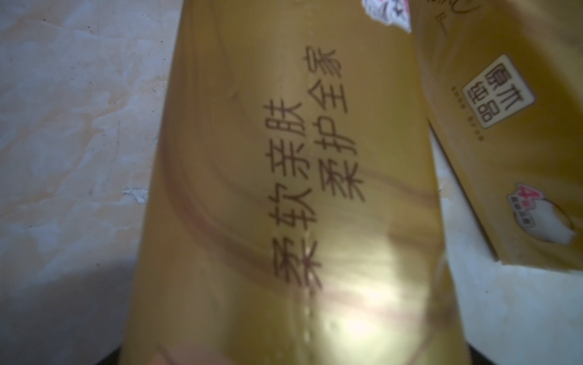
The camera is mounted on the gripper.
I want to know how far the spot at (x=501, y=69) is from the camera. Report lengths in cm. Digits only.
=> 9
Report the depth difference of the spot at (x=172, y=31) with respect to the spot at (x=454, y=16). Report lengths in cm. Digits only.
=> 5
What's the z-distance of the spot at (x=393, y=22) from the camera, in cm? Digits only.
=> 7
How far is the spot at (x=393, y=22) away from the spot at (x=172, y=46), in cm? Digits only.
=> 15
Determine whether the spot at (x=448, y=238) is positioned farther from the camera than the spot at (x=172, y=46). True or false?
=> False
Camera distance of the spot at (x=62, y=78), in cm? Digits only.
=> 14
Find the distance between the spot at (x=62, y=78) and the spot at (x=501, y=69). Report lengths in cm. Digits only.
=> 25
